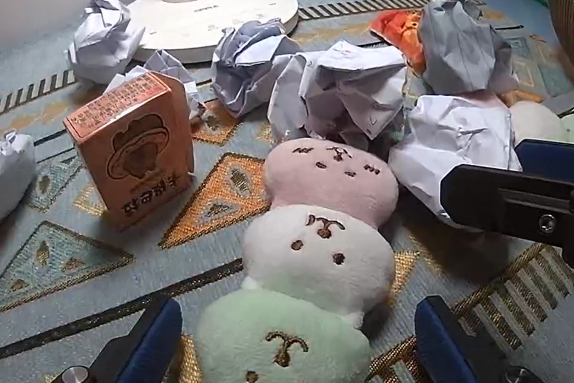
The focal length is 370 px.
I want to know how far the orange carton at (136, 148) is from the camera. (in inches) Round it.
5 in.
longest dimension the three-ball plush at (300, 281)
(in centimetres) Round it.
5 cm.
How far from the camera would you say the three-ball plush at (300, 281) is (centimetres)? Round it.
11 cm.
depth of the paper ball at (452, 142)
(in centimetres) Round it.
13 cm.
